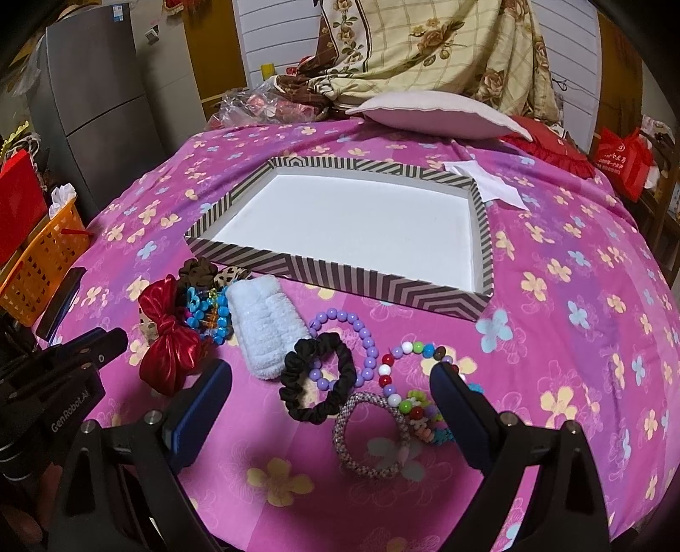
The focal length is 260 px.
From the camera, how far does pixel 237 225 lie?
0.34 metres

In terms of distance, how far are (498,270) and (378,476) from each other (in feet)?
0.76

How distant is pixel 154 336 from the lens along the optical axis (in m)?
0.22

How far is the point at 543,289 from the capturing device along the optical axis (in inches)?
8.54

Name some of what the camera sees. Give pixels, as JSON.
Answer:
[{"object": "purple bead bracelet", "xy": [361, 335]}, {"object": "draped checked blanket", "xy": [446, 46]}]

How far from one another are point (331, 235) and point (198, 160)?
21.31 inches

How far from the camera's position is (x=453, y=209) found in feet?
1.04

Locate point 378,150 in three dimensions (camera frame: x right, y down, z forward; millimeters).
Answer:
(104, -288, 475)

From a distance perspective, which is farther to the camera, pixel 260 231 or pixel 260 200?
pixel 260 200

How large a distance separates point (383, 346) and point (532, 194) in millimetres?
437

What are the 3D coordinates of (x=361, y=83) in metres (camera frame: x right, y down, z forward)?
(0.119, -0.739, 0.703)

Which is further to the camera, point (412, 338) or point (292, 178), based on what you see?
point (292, 178)

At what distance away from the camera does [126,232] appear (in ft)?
1.21

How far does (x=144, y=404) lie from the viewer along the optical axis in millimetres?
181

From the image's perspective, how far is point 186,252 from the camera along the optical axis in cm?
31.5

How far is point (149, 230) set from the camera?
0.37 m

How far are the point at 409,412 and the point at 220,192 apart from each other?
44.9cm

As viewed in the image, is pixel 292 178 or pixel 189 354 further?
pixel 292 178
